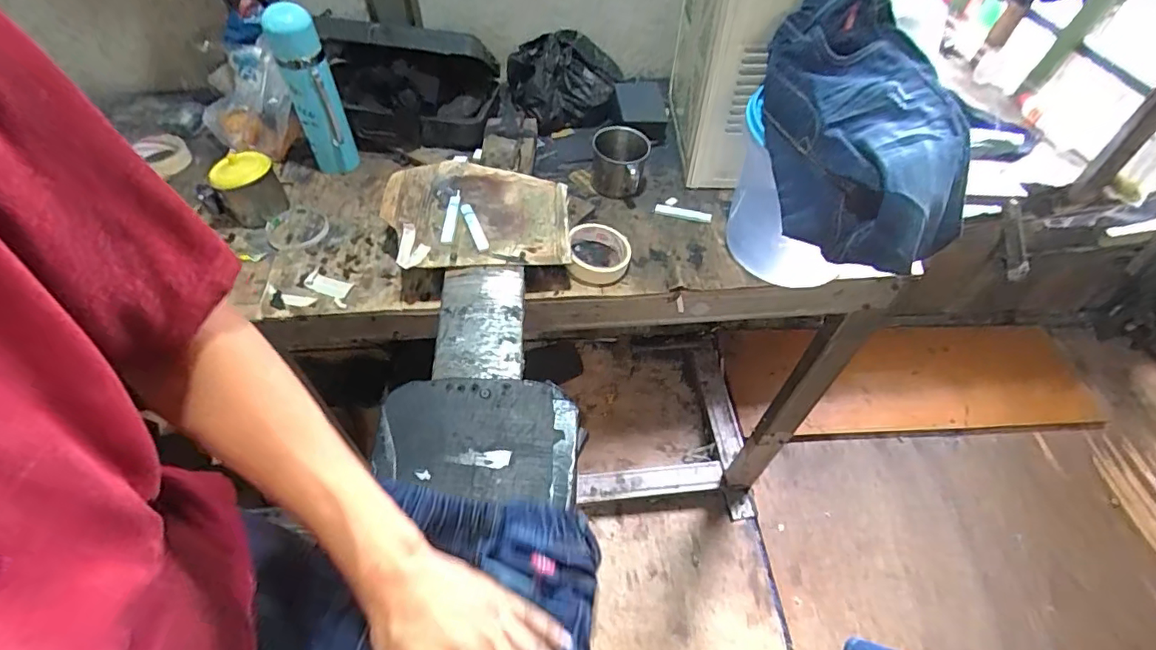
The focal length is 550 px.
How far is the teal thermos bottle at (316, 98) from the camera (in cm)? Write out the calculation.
Edges: (279, 1), (342, 173)
True size ~ 25.4 cm
Size in pixels = sqrt((342 - 279)**2 + (173 - 1)**2) = 183 px
Distance = focal length * true size / size in pixels = 550 * 25.4 / 183 = 76.3 cm
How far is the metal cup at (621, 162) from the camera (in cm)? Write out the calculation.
Edges: (621, 125), (621, 199)
True size ~ 10.8 cm
Size in pixels = 199 - 125 = 74 px
Distance = focal length * true size / size in pixels = 550 * 10.8 / 74 = 80.3 cm
